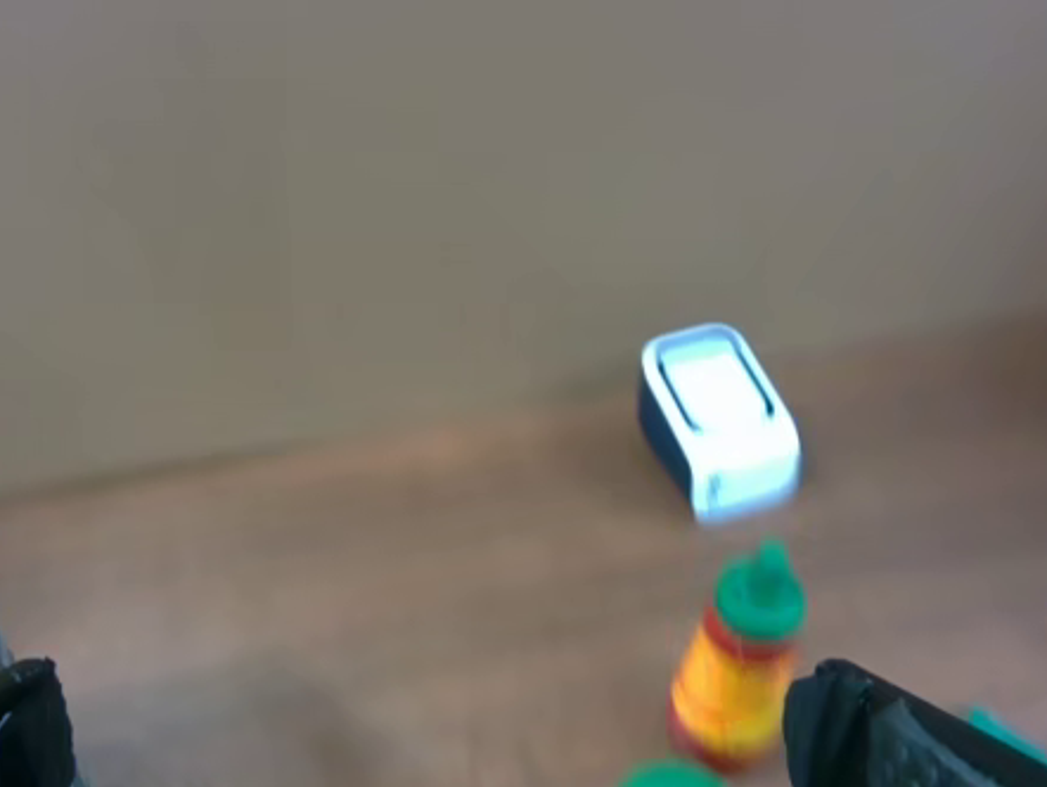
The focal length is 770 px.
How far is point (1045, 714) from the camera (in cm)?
45.8
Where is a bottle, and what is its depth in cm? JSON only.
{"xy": [735, 674], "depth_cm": 38.1}
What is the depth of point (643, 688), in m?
0.496
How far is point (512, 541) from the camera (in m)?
0.592
